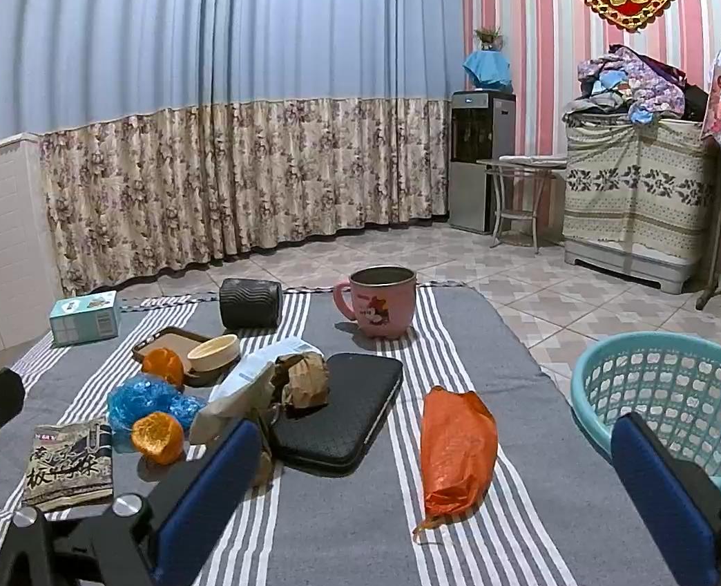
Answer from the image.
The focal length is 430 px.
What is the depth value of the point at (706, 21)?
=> Looks like 4.5 feet.
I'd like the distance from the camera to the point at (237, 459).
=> It's 0.3 feet away.
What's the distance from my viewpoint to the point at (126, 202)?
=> It's about 6.9 feet away.
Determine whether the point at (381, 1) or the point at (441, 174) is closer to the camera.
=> the point at (381, 1)
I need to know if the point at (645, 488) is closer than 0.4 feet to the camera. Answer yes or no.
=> yes
